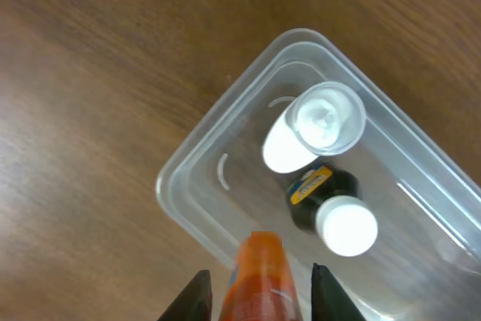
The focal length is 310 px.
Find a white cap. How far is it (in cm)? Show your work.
Pixel: (345, 222)
Edges: (327, 199), (366, 251)
Span in the image = √((366 - 327)² + (251 - 199)²) = 65 px
Actual span ≈ 3.4 cm
Depth = focal length × actual span / span in the image = 310 × 3.4 / 65 = 16.2 cm
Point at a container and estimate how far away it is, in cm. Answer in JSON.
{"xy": [453, 276], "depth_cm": 28.9}
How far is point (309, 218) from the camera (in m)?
0.207
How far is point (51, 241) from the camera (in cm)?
29.1
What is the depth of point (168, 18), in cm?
26.4
